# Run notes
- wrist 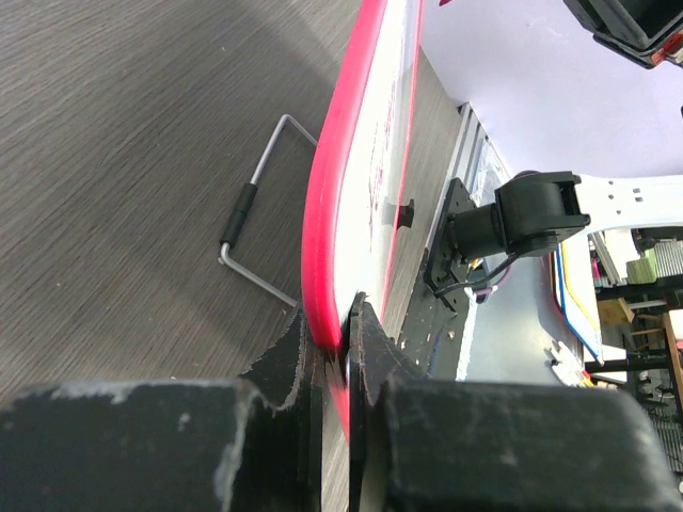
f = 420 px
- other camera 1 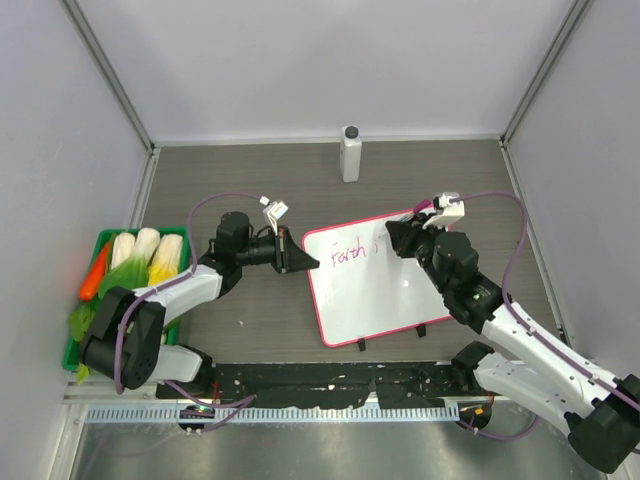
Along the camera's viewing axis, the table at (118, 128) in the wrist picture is 25 cm out.
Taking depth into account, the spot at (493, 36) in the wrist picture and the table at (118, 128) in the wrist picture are 58 cm apart.
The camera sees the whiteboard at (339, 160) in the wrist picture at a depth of 9 cm.
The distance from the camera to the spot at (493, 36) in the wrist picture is 63 cm.
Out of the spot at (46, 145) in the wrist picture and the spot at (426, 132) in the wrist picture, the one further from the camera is the spot at (426, 132) in the wrist picture.
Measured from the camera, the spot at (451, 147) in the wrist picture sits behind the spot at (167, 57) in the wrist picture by 35 cm.
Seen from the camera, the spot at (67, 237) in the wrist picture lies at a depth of 21 cm.
